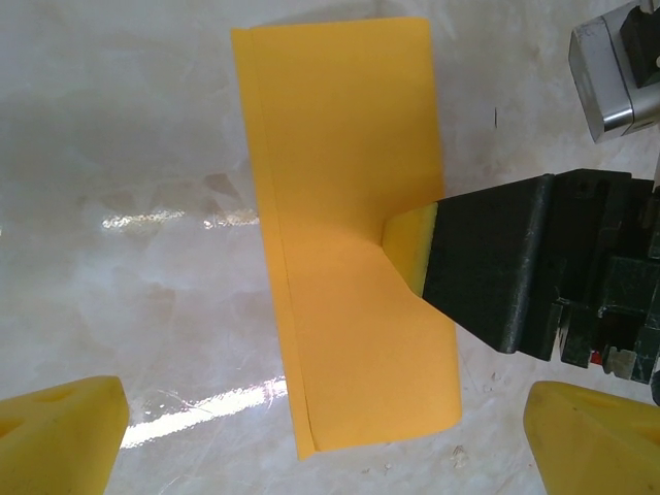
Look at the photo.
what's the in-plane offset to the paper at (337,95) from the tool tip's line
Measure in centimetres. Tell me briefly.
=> Correction is 0.5 cm to the right and 5.5 cm up.
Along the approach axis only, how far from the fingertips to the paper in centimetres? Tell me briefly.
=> Roughly 12.6 cm ahead of the tips.
